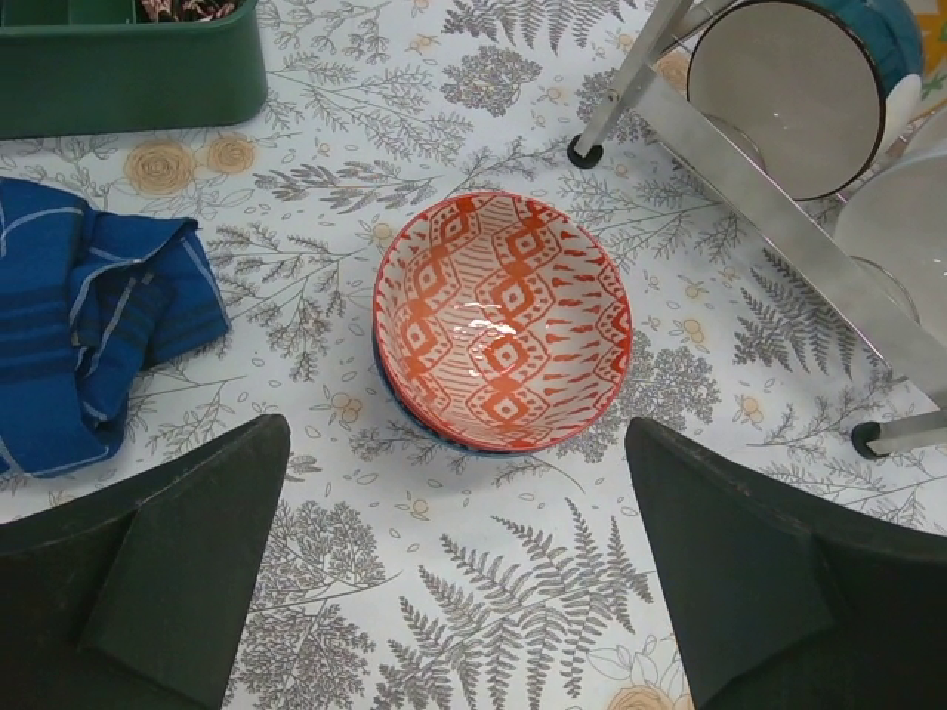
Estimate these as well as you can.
Of the green compartment tray at pixel (133, 74) and the red-white patterned bowl at pixel (503, 318), the one the claw is nearest to is the red-white patterned bowl.
The lateral offset of the blue cloth at pixel (89, 340) from the gripper fingertips is 17 centimeters to the left.
The depth of the blue cloth at pixel (89, 340) is 26 centimeters.
